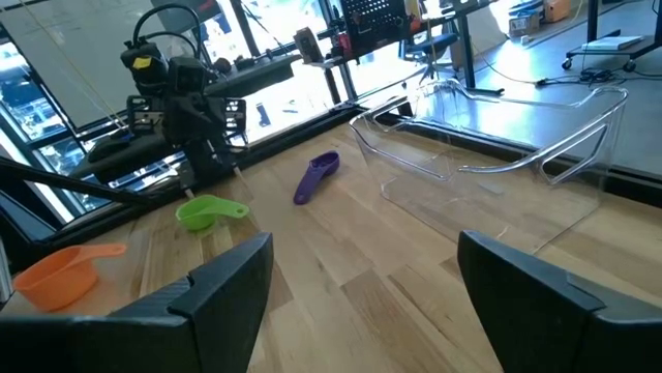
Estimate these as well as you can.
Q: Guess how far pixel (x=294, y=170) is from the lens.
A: I'd estimate 642 millimeters.
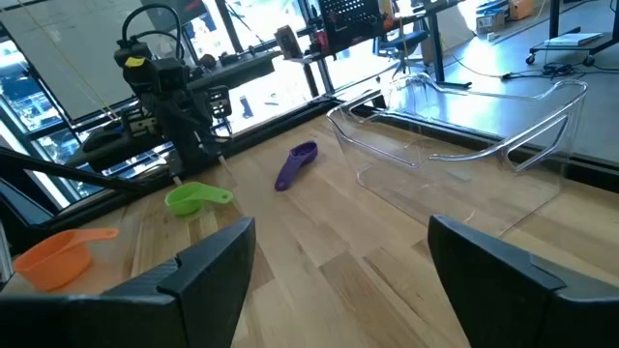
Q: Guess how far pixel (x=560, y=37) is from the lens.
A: I'd estimate 2701 millimeters.
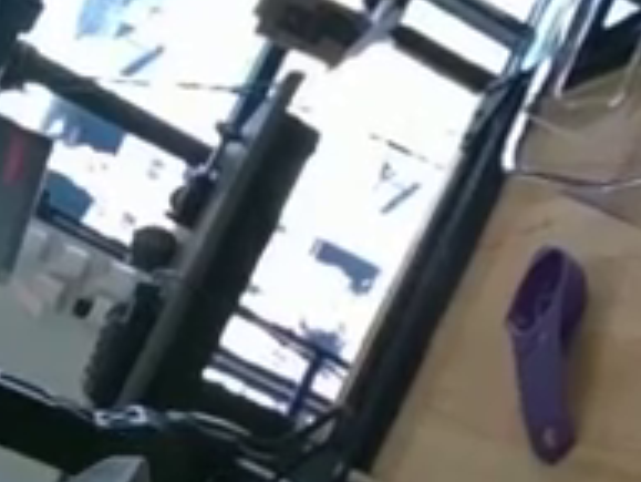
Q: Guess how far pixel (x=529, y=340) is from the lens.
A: I'd estimate 559 millimeters.
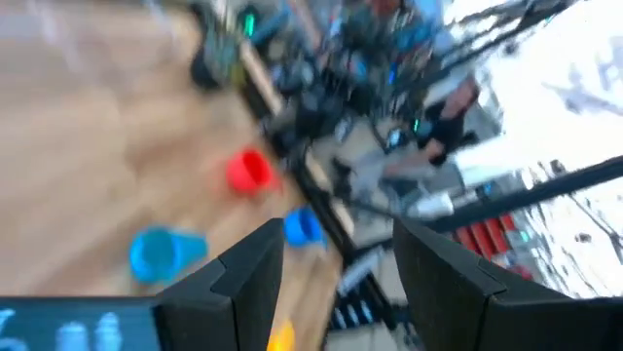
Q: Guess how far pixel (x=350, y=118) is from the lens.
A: I'd estimate 572 millimeters.
